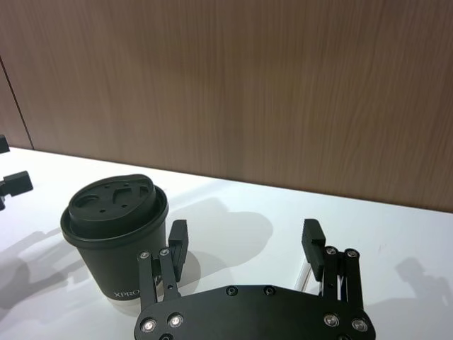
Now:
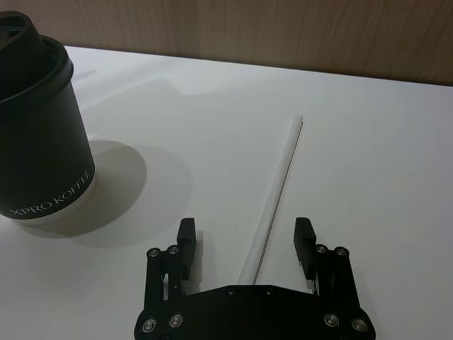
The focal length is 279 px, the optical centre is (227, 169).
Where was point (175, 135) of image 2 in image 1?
[222, 244]
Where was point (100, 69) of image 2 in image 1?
[170, 188]
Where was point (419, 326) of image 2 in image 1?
out of view
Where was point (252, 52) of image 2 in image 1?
[283, 179]
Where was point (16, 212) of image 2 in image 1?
[117, 294]
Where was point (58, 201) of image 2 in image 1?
hidden
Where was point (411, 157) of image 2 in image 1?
[412, 275]
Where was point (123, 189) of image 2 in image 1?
[183, 284]
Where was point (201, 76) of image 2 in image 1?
[243, 196]
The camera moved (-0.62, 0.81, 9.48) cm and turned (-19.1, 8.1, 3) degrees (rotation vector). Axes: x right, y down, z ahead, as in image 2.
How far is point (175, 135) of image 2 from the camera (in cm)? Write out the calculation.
Match in image 1: (222, 244)
Lens distortion: small
Corrected for the turn = (222, 244) rotated by (19.1, -8.1, -3) degrees = (184, 151)
Parallax in y = 151 − 135 = 16 px
Pixels from centre = 151 − 169 = -18 px
Depth = (focal length × move down − pixels from centre × move ahead) / parallax = (279 × 0.81 − (-18) × 9.48) / 16 = (225.99 − (-170.64)) / 16 = 396.63 / 16 = 24.8 cm
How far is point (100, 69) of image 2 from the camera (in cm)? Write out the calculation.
Match in image 1: (170, 188)
Lens distortion: small
Corrected for the turn = (170, 188) rotated by (19.1, -8.1, -3) degrees = (123, 96)
Parallax in y = 96 − 69 = 27 px
Pixels from centre = 96 − 169 = -73 px
Depth = (focal length × move down − pixels from centre × move ahead) / parallax = (279 × 0.81 − (-73) × 9.48) / 27 = (225.99 − (-692.04)) / 27 = 918.03 / 27 = 34.0 cm
